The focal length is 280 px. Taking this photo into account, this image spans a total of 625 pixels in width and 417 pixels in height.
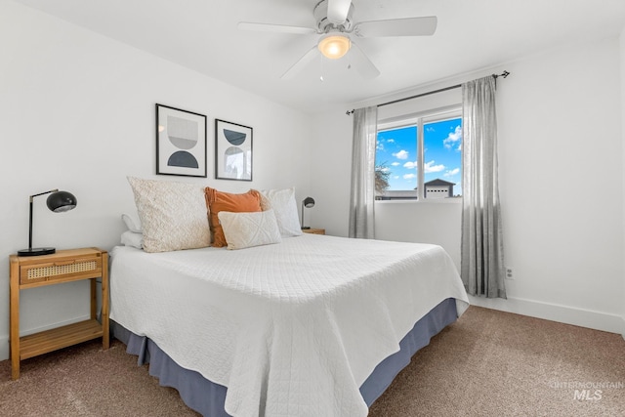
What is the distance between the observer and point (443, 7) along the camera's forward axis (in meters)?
1.95

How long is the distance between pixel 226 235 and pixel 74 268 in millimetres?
972

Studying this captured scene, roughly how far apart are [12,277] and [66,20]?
1861mm

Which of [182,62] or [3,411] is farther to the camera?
[182,62]

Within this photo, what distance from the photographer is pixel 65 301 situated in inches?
84.2

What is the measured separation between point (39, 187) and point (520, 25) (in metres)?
3.72

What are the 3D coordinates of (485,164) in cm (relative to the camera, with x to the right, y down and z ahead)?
(169, -43, 276)

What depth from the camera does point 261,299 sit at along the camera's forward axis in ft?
3.51

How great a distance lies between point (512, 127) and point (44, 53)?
154 inches

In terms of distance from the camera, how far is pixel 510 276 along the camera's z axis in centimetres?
275

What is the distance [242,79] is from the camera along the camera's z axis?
3.12m

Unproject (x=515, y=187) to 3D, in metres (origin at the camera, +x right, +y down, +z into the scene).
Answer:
(1.94, -0.20, 2.71)

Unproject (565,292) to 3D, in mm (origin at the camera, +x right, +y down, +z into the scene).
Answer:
(2226, 738, 2494)

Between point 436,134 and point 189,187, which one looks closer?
point 189,187

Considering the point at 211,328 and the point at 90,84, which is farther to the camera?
the point at 90,84

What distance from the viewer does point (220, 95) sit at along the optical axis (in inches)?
124

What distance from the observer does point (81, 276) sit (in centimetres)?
189

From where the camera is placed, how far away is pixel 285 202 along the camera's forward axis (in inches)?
117

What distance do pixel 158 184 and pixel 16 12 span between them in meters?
1.43

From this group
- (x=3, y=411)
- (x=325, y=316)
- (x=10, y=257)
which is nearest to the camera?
(x=325, y=316)

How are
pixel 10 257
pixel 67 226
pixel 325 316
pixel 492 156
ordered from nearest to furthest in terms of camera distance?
pixel 325 316 → pixel 10 257 → pixel 67 226 → pixel 492 156

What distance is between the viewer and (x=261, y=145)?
143 inches

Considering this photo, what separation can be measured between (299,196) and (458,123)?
2.23 metres
